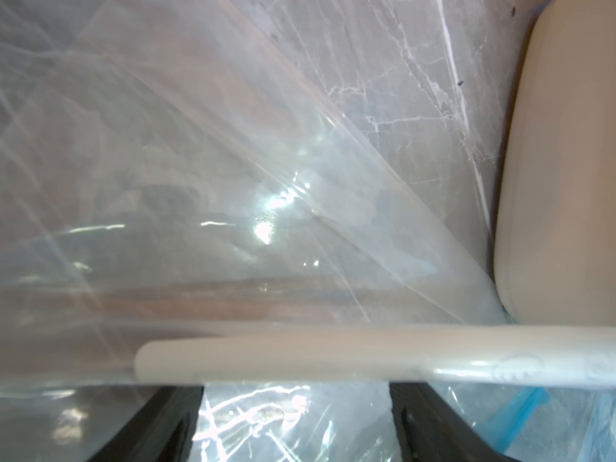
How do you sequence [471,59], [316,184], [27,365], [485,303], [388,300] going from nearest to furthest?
[27,365]
[316,184]
[388,300]
[471,59]
[485,303]

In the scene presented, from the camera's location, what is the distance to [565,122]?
0.494 feet

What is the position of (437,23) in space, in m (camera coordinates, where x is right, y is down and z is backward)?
(0.073, -0.110, -0.148)

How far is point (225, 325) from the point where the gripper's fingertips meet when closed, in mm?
32

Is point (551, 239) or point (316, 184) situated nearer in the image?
point (316, 184)

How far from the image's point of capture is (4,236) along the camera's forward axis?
69 mm

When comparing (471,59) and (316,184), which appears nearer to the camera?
(316,184)

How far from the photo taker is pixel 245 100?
98 millimetres

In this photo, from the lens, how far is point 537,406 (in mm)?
247

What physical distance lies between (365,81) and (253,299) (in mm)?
109

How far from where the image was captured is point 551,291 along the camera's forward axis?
15.3 cm

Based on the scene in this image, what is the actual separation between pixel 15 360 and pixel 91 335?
0.060 ft

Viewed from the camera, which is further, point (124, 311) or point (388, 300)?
point (388, 300)

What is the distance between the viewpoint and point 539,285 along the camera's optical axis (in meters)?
0.158

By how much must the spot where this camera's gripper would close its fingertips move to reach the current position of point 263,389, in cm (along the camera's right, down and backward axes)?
(-1.5, 1.5, -1.5)

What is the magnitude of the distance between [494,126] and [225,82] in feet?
0.595

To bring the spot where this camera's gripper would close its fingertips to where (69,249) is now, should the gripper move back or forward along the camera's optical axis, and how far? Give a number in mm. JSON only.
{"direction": "back", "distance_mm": 20}

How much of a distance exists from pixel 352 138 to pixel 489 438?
241 mm

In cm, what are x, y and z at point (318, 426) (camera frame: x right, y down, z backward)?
(0.5, 8.9, -12.7)

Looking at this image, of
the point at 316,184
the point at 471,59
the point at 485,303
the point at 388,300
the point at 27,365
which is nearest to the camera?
the point at 27,365

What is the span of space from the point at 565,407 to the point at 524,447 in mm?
82

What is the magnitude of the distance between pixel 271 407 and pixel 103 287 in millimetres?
81

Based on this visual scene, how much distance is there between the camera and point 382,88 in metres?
0.132

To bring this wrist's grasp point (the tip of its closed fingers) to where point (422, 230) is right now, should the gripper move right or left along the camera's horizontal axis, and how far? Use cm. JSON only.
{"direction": "right", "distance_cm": 7.1}

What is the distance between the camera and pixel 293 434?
0.395 feet

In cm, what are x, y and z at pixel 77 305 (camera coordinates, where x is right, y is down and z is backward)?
(-7.2, 2.2, -7.8)

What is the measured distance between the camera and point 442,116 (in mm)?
156
